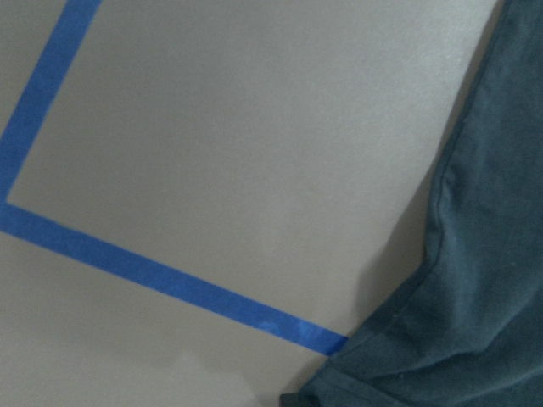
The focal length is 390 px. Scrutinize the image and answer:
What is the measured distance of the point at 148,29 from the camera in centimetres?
14.7

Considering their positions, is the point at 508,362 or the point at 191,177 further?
the point at 508,362

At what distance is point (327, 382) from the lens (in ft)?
0.54

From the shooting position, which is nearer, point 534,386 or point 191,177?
point 191,177

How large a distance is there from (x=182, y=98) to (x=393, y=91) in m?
0.09

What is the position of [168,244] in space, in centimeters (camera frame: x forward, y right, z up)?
(15.1, -4.0, -1.5)

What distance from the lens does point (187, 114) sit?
150 mm

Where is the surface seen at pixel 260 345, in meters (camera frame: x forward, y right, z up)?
(0.159, -0.005, -0.056)

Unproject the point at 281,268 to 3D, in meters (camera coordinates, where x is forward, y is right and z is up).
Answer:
(0.160, 0.004, -0.025)

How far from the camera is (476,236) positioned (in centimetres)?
17.6

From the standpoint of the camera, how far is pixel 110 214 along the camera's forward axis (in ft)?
0.48

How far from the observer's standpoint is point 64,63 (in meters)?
0.14

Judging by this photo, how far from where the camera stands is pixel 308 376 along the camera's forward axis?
16.4 centimetres

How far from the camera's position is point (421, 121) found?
170 mm

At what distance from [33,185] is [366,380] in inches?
5.94

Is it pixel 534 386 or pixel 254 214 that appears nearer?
pixel 254 214

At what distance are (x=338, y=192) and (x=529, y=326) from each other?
10.7cm

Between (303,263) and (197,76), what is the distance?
85mm

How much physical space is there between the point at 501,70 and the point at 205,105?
13.2 cm

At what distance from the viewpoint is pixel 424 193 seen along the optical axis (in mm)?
172

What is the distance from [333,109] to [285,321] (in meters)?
0.09
